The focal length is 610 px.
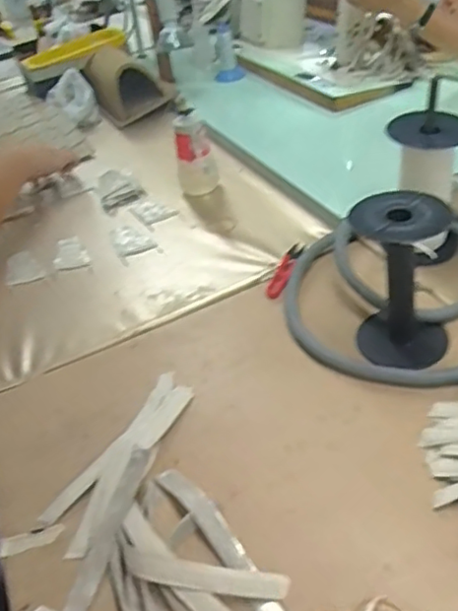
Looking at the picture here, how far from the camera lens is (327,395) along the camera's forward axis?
2.061 ft

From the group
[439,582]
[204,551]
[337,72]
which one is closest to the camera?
[439,582]

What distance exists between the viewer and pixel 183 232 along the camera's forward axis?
2.907ft

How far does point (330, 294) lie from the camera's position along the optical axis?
738 millimetres

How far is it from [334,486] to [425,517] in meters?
0.079

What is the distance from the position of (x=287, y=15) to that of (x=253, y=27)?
0.083m

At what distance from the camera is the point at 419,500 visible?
528 mm

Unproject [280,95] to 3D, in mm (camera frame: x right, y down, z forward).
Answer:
(100, -409, 1158)

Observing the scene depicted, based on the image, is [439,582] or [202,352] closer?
[439,582]

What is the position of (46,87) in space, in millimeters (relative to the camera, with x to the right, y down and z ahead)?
(-365, -436, 1190)

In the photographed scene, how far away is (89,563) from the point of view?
1.725 feet

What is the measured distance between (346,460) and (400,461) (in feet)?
0.156

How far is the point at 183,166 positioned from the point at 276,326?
1.136 feet

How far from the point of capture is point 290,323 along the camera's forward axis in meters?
0.711

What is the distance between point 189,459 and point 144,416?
7.2cm

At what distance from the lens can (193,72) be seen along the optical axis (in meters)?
1.412

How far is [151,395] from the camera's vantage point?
0.656 meters

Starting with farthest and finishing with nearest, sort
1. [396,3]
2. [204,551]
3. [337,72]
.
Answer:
[337,72] → [396,3] → [204,551]

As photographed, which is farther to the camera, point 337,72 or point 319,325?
point 337,72

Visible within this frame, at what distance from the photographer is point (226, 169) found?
94.6cm

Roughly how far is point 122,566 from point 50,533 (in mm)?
87

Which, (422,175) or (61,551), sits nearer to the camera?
(61,551)

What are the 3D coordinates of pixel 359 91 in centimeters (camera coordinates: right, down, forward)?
(24.2, -39.5, 109.8)
